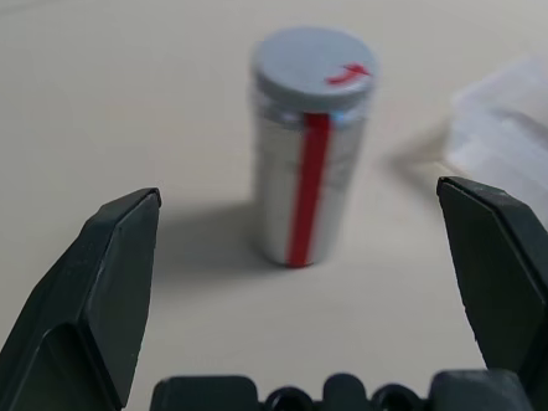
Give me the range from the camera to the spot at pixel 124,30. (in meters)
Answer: Estimated at 0.398 m.
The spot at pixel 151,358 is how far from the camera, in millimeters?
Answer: It's 226 mm away.
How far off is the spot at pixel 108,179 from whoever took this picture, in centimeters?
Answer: About 29.1 cm.
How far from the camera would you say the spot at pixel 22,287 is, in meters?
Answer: The depth is 0.241 m.
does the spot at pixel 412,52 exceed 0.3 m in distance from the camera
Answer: yes
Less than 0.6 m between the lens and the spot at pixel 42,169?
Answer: yes
